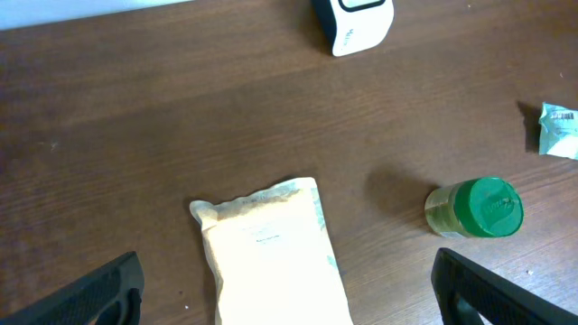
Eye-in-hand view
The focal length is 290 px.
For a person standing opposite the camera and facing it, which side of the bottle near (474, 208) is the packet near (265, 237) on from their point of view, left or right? right
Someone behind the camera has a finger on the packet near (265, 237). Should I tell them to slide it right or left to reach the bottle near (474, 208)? right
